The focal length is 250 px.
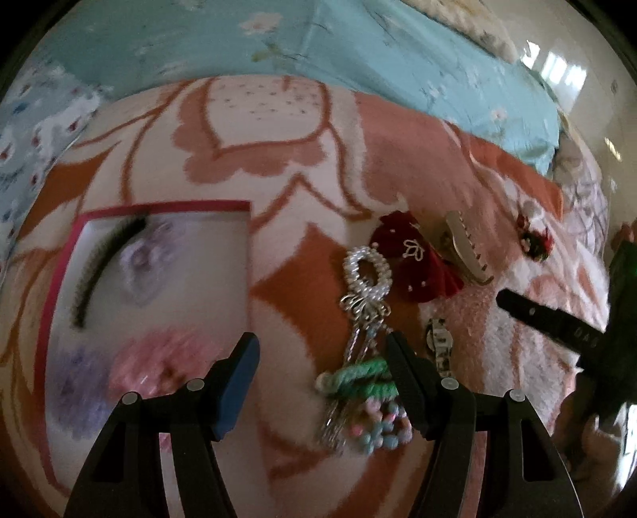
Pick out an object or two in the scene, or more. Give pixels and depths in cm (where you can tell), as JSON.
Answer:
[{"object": "red velvet bow", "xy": [414, 259], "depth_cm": 24.7}, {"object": "green braided band", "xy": [357, 374]}, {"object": "dark comb", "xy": [100, 271]}, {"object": "red-rimmed tray", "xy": [167, 207], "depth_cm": 20.1}, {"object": "pink pom scrunchie", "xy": [159, 359]}, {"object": "orange-and-cream floral blanket", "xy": [279, 132], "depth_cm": 30.7}]

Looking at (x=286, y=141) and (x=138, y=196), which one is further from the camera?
(x=286, y=141)

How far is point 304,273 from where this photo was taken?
0.225 meters

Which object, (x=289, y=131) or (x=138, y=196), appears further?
(x=289, y=131)

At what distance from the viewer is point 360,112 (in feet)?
1.088

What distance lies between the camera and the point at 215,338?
0.556ft

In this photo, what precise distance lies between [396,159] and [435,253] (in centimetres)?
18.2

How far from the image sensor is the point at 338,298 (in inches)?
8.79

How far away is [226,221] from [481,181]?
424 mm

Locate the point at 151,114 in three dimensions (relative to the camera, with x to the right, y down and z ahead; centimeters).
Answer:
(-27.1, -25.5, 26.3)

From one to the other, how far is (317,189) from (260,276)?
5.30 inches

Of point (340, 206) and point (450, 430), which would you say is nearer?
point (450, 430)

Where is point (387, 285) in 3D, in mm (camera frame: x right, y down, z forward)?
(66, 12, 239)

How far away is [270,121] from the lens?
1.017 feet

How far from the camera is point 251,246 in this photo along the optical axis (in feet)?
0.735

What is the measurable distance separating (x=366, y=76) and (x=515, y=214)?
364 millimetres

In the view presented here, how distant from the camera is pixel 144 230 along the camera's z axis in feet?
0.619

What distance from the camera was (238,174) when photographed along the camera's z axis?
263 millimetres
